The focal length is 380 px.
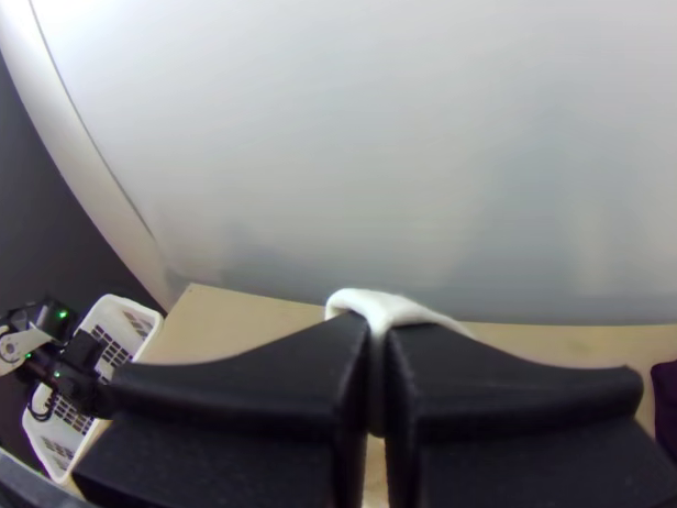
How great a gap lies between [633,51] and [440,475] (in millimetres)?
500

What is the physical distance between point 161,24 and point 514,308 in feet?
2.97

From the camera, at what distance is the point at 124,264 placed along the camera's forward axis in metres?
1.67

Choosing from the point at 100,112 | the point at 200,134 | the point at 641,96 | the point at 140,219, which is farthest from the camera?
the point at 140,219

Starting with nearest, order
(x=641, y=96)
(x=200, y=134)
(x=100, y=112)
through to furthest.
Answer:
(x=641, y=96) < (x=200, y=134) < (x=100, y=112)

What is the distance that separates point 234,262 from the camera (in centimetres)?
105.3

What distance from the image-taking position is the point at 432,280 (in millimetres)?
755

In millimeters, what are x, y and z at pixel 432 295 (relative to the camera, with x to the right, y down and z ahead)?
(200, 91, 792)

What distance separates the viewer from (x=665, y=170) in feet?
1.24

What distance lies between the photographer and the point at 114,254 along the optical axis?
162.5cm

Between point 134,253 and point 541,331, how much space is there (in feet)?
5.02

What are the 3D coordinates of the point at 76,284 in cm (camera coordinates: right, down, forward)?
(-123.5, 17.5, 145.8)

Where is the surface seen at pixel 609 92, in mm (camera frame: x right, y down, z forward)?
(338, -197, 352)

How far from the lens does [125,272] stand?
1.70 m

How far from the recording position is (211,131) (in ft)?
2.33

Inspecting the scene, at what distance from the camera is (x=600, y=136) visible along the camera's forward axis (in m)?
0.40

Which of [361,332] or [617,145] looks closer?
[361,332]

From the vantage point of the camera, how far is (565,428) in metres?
0.04

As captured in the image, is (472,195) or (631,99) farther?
(472,195)

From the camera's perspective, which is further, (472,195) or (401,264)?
(401,264)

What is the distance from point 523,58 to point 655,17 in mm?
189

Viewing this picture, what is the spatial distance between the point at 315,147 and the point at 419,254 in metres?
0.28

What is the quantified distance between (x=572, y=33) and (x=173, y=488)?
1.634 feet
